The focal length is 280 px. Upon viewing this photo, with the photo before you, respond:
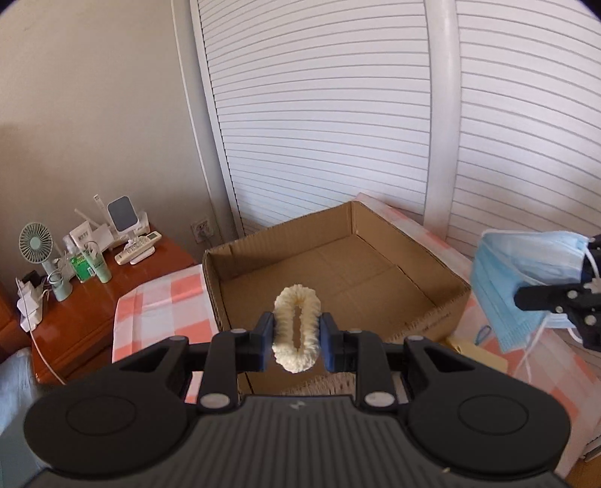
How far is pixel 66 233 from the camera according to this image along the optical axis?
66.2 centimetres

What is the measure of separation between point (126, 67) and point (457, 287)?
3.250 feet

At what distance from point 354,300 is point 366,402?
297 mm

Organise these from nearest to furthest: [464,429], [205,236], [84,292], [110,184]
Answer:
[464,429]
[84,292]
[110,184]
[205,236]

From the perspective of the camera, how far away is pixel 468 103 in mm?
323

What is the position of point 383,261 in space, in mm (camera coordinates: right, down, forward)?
(131, 14, 406)

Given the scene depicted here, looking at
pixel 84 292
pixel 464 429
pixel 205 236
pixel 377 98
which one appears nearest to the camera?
pixel 464 429

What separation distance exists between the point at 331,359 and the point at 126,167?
2.993 ft

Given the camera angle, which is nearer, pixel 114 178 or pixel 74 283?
pixel 74 283

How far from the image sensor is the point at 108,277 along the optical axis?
1.862ft

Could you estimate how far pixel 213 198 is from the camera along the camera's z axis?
3.373ft

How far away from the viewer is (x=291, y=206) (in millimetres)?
830

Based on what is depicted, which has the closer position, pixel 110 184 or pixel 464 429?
pixel 464 429

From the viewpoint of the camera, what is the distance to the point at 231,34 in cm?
60.2

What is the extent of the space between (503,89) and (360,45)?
280mm

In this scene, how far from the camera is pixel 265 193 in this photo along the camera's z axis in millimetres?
886

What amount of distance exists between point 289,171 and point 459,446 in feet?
2.512

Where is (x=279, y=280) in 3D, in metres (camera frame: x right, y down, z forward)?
(-0.025, 0.041, 0.408)

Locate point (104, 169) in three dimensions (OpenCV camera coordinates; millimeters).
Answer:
(-596, -260, 699)

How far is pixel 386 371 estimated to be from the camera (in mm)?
73

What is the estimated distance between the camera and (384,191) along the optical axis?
1.888ft

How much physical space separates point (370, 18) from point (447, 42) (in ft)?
0.559

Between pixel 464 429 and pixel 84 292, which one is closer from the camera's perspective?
pixel 464 429
